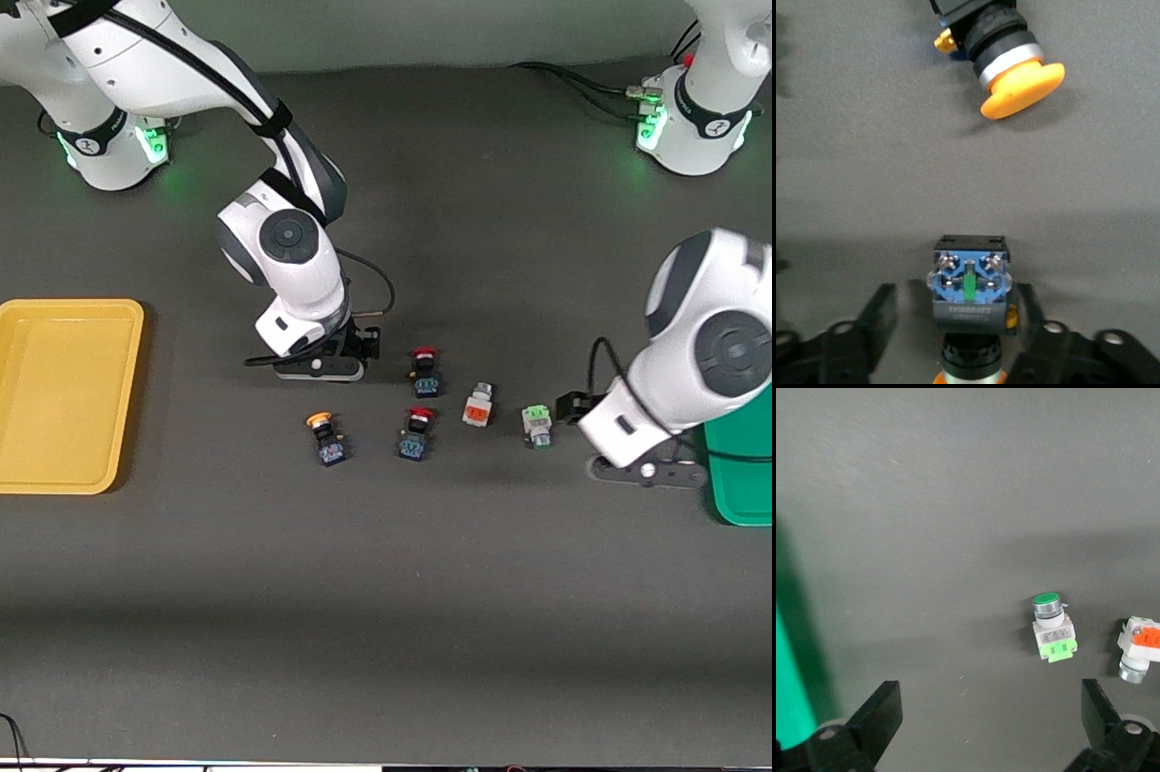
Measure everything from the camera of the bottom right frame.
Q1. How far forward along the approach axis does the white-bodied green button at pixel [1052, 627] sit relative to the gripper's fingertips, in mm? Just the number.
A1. 130

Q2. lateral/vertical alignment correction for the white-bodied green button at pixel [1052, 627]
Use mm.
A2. right 48 and up 9

